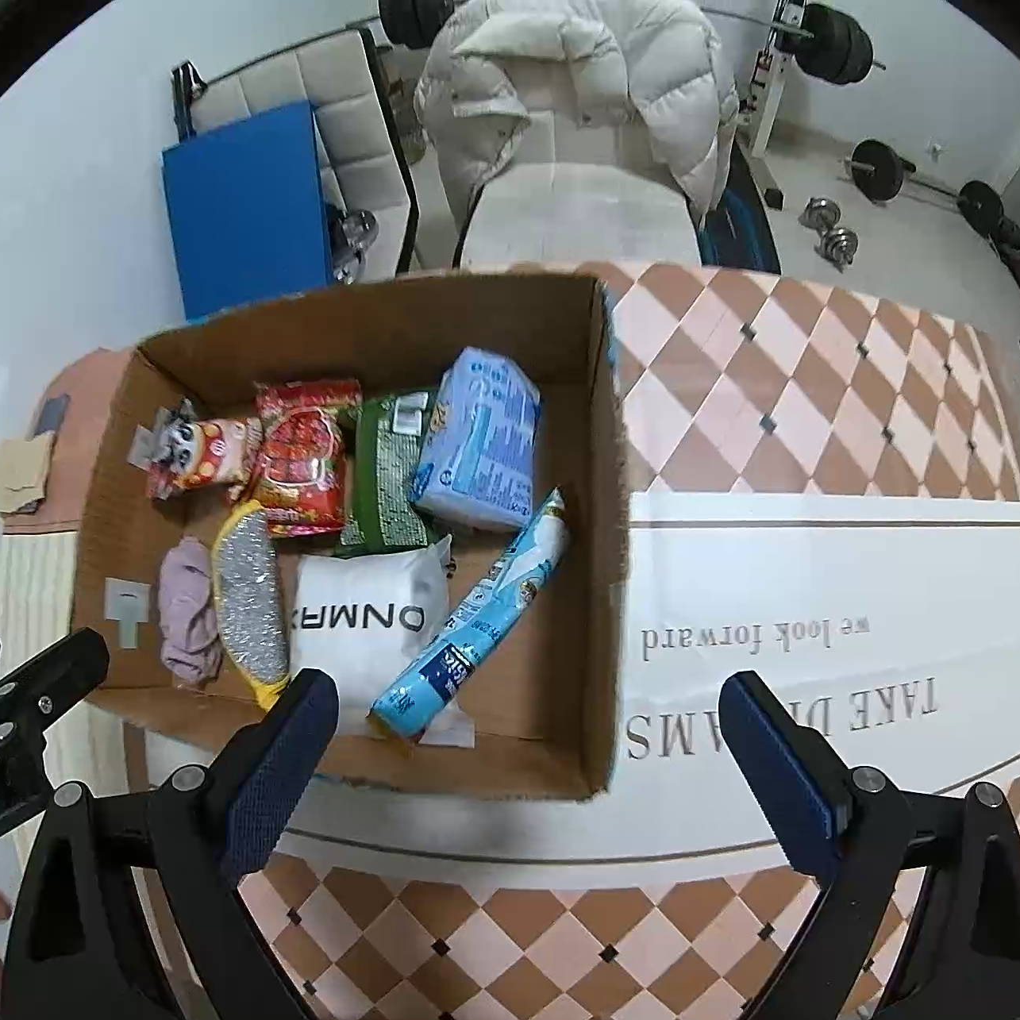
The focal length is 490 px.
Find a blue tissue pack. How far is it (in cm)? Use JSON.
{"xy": [475, 473], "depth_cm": 26.0}
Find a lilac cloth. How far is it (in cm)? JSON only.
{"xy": [188, 620], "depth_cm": 26.4}
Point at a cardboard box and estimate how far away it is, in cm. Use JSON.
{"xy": [540, 702], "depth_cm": 28.7}
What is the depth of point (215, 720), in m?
0.237
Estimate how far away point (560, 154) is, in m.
0.772
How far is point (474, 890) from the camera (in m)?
0.267
